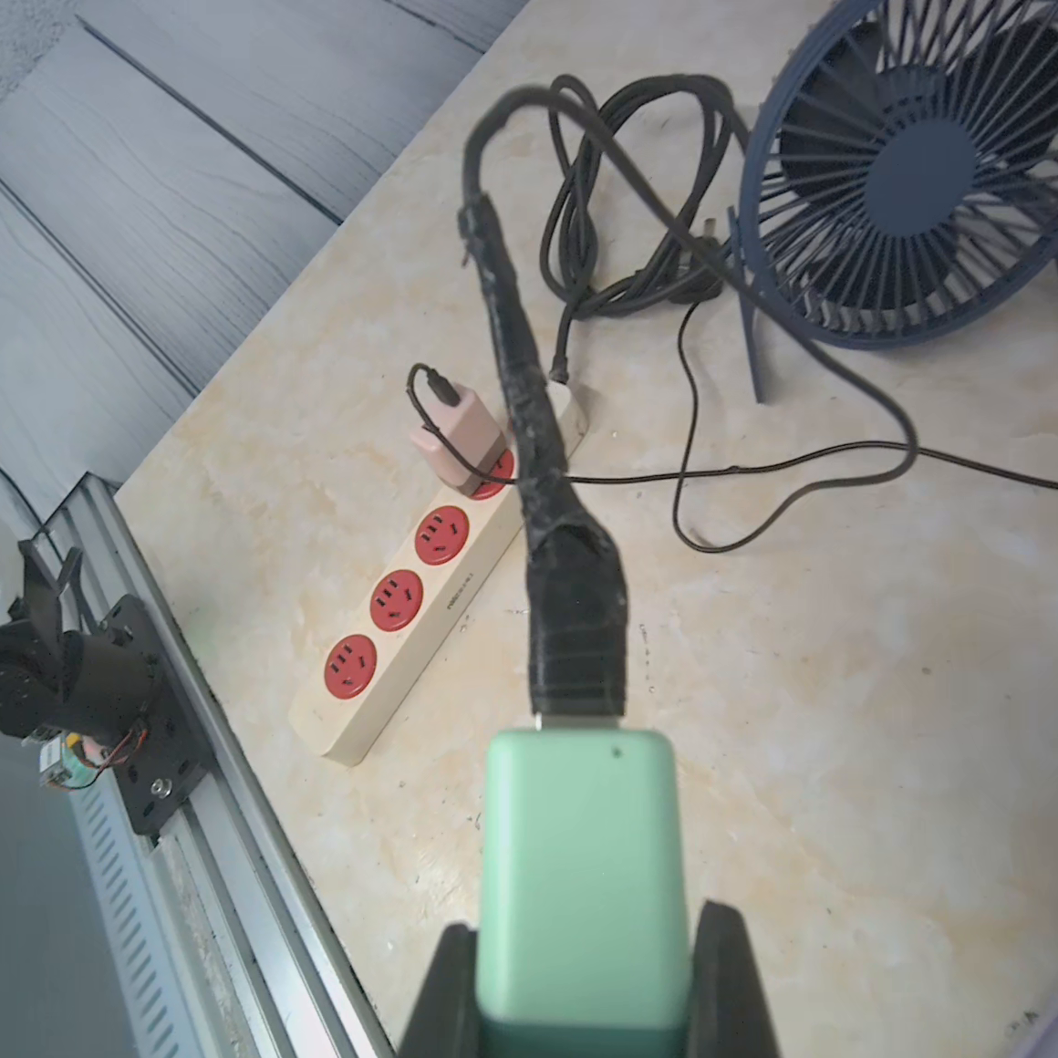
If your gaze crosses the photo side to side and lands on the dark blue fan later than the cream power strip, which edge is it heading toward, right or left?
Options: right | left
Answer: right
Which way would a fan aimed from the cream power strip at the dark blue fan push the air, right or left as seen by the camera?
Options: left | right
Answer: right
For the dark blue fan and the cream power strip to be equally far from the camera by moving only the dark blue fan, should the dark blue fan go toward the camera or away from the camera?
Options: away from the camera | toward the camera
Answer: away from the camera
